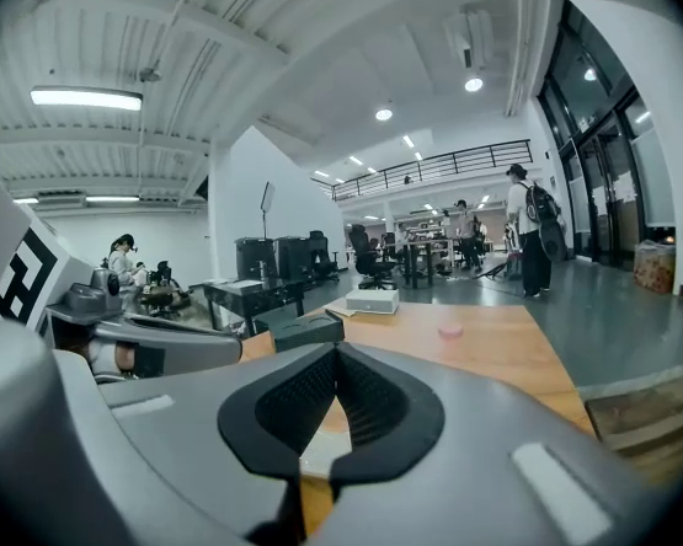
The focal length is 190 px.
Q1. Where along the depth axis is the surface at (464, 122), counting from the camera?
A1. roughly 4.29 m

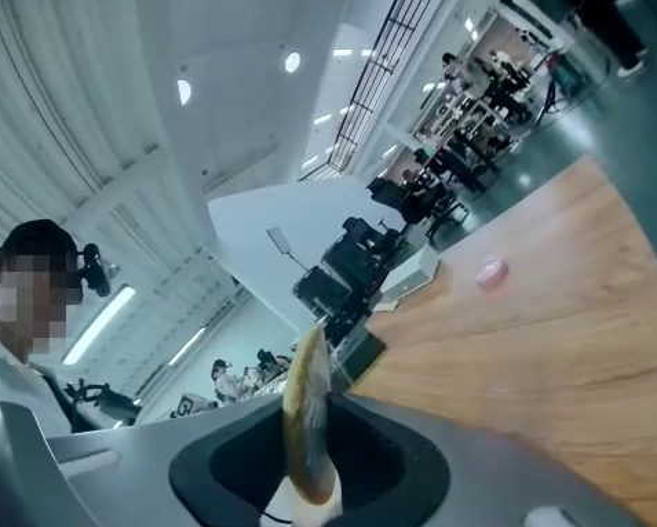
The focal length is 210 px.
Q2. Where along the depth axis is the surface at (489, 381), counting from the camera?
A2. roughly 0.28 m

